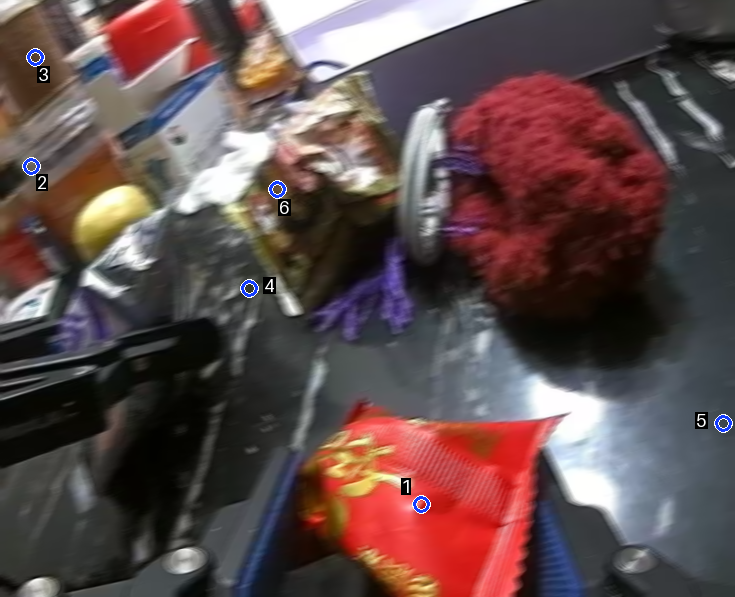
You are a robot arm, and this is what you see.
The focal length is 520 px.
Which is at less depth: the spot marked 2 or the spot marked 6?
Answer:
The spot marked 6
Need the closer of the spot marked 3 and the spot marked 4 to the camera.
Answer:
The spot marked 4
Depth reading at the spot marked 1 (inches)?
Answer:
3.6 inches
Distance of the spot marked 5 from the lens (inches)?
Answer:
4.3 inches
